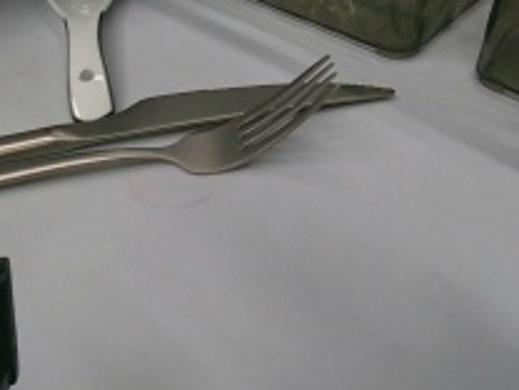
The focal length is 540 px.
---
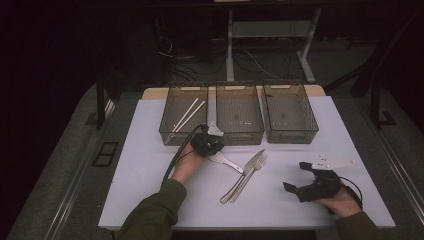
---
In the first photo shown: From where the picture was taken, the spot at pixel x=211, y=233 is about 6.7 inches away.
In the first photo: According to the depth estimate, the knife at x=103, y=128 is 8.0 inches from the camera.
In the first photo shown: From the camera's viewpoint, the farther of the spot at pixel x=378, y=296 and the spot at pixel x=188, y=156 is the spot at pixel x=188, y=156.
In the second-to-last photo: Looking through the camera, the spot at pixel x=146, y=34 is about 10.0 inches away.
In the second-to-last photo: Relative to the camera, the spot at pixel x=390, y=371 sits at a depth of 5.4 inches.
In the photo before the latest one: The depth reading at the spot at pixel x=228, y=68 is 9.0 inches.
